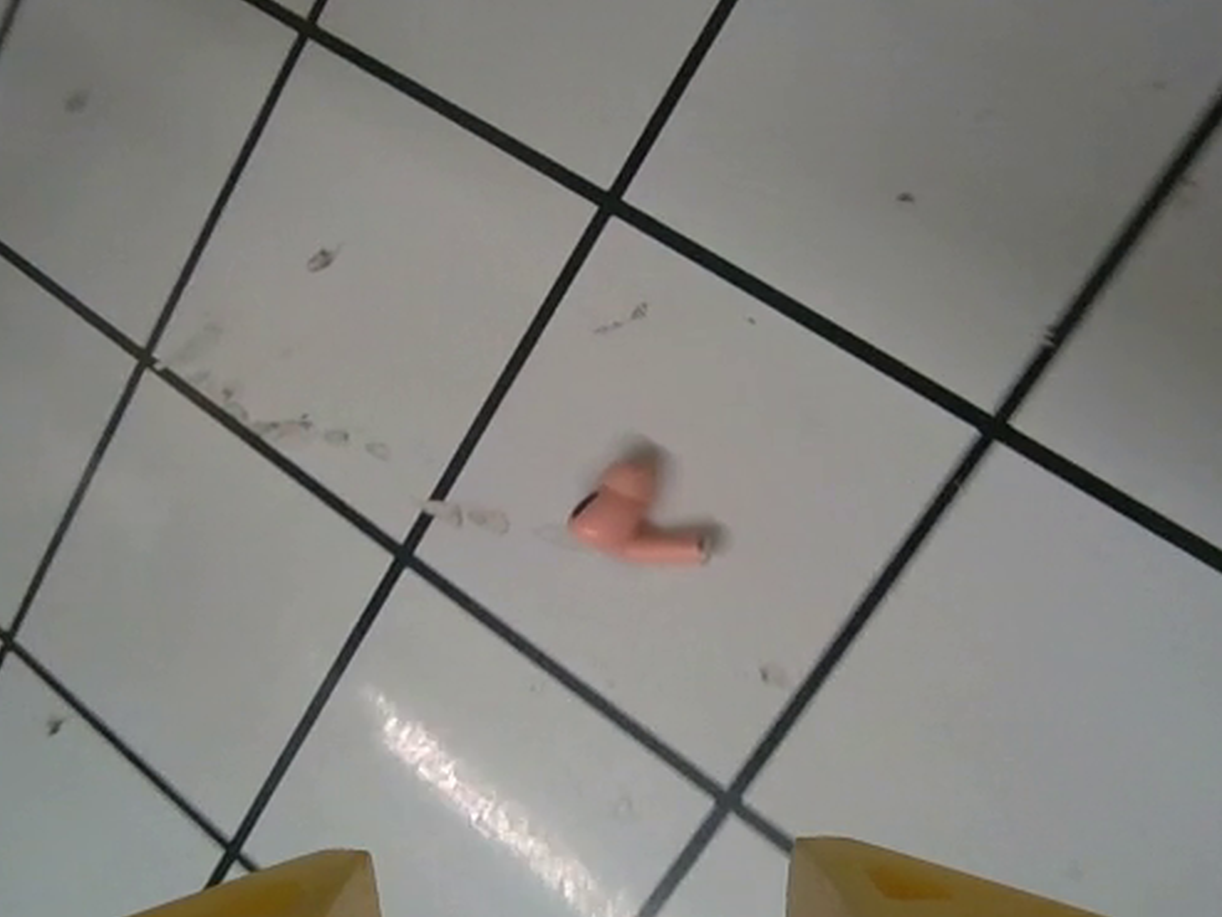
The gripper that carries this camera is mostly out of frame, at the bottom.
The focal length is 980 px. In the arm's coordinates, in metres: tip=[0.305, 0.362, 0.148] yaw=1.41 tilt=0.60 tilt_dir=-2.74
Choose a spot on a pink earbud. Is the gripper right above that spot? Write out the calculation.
Pink earbud: pixel (611, 524)
Spot straight below the gripper: (776, 702)
Error right in the picture ≈ -0.035 m
Error up in the picture ≈ 0.040 m
Picture right, in the arm's axes = (cos(yaw), sin(yaw)) = (cos(1.41), sin(1.41)) = (0.160, 0.987)
Picture up, in the arm's axes = (-sin(yaw), cos(yaw)) = (-0.987, 0.160)
Move = error right · picture right + error up · picture up = -0.035 · (0.160, 0.987) + 0.040 · (-0.987, 0.160) = (-0.045, -0.028) m
New position = tip + move = (0.305, 0.362) + (-0.045, -0.028) = (0.260, 0.334) m
Length of the move = √((-0.045)² + (-0.028)²) = 0.053 m
Lined up (within 0.02 m)? 0.053 ≥ 0.02, so no
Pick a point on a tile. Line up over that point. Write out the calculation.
Tile: pixel (923, 125)
Spot straight below the gripper: (776, 702)
Error right in the picture ≈ 0.035 m
Error up in the picture ≈ 0.123 m
Picture right, in the arm's axes = (cos(yaw), sin(yaw)) = (cos(1.41), sin(1.41)) = (0.160, 0.987)
Picture up, in the arm's axes = (-sin(yaw), cos(yaw)) = (-0.987, 0.160)
Move = error right · picture right + error up · picture up = 0.035 · (0.160, 0.987) + 0.123 · (-0.987, 0.160) = (-0.116, 0.054) m
New position = tip + move = (0.305, 0.362) + (-0.116, 0.054) = (0.189, 0.416) m
Length of the move = √((-0.116)² + 0.054²) = 0.128 m
Lined up before the move (within 0.02 m)? 0.128 ≥ 0.02, so no
